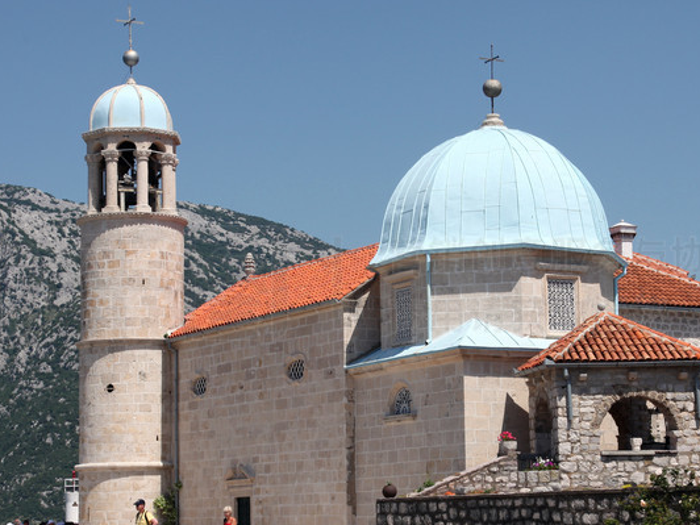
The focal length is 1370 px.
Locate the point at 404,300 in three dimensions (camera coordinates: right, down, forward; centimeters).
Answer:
(129, 91, 3231)

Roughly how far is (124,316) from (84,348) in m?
1.44

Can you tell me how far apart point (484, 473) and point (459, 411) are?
374 cm

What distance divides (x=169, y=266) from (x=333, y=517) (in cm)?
1025

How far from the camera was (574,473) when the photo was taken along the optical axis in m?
25.4

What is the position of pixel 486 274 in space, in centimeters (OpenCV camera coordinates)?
(310, 27, 3097)

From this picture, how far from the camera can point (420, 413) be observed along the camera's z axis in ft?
100

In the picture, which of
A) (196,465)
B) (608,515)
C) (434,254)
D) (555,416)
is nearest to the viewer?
(608,515)

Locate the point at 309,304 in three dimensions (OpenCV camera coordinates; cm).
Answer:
(-100, 105, 3408)

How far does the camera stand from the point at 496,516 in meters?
21.1

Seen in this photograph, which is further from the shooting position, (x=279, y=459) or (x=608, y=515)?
(x=279, y=459)

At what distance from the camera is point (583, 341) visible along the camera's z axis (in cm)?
2697

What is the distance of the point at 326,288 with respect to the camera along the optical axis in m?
35.1

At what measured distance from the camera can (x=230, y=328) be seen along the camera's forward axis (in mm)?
36968

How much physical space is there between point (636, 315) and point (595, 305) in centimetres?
262

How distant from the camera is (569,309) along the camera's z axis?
31316 millimetres

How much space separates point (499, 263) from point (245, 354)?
29.2 feet

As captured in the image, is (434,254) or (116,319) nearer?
(434,254)

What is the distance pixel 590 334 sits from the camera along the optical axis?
27376 mm

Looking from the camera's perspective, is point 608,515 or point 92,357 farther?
point 92,357

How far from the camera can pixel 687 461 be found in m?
25.1

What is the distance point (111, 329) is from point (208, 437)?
4211 mm

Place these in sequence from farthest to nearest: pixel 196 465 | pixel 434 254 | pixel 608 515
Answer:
pixel 196 465, pixel 434 254, pixel 608 515
